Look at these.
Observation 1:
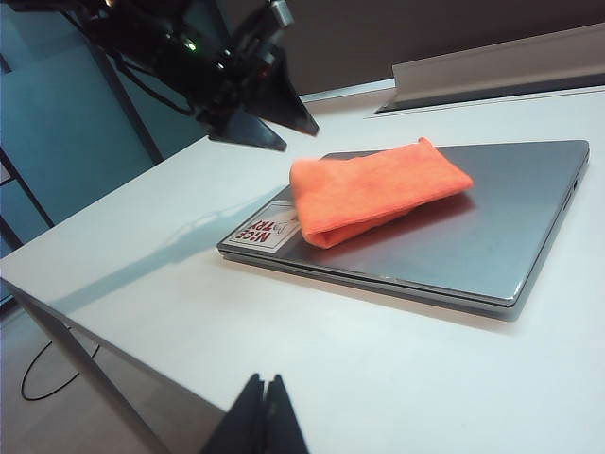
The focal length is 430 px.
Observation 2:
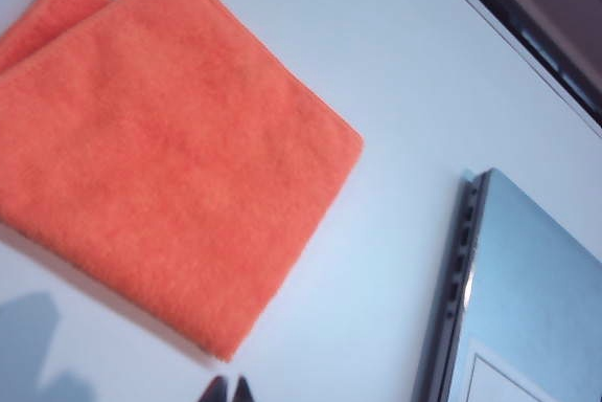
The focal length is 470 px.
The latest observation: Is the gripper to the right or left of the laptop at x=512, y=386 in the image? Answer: Left
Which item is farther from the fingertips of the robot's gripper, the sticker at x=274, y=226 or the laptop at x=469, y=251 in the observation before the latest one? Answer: The sticker
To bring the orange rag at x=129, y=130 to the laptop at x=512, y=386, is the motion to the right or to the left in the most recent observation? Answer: Right
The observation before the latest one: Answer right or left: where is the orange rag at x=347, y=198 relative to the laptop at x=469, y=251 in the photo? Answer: Left
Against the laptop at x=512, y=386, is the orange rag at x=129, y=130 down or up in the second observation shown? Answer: Up
